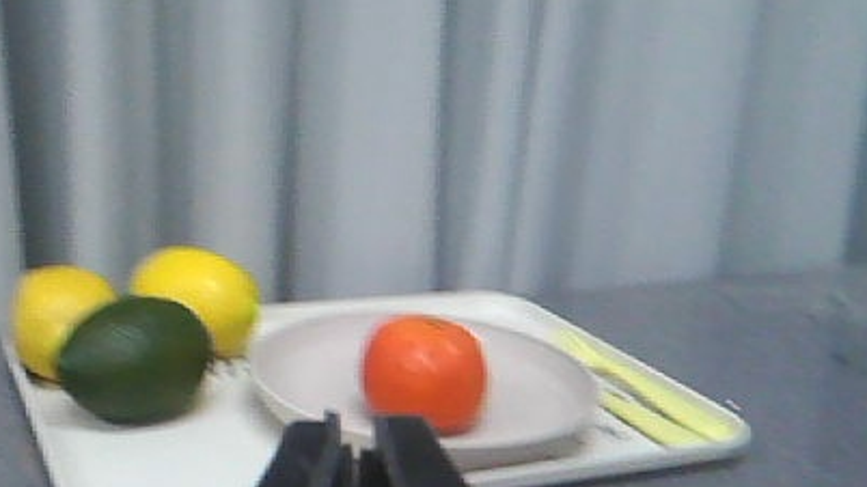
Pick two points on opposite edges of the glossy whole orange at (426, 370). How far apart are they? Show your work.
Real span ≈ 6.8 cm
Edge pixels: (365, 351), (486, 390)
Apparent span = √((486 - 365)² + (390 - 351)²) = 127 px
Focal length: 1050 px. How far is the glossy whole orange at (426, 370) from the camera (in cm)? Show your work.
Depth = focal length · real span / apparent span = 1050 · 6.8 / 127 = 56.2 cm
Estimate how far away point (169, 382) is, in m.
0.552
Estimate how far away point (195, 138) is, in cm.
74.1
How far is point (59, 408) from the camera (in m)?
0.587
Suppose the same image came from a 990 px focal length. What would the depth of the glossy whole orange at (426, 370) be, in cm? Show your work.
Depth = focal length · real span / apparent span = 990 · 6.8 / 127 = 53.0 cm
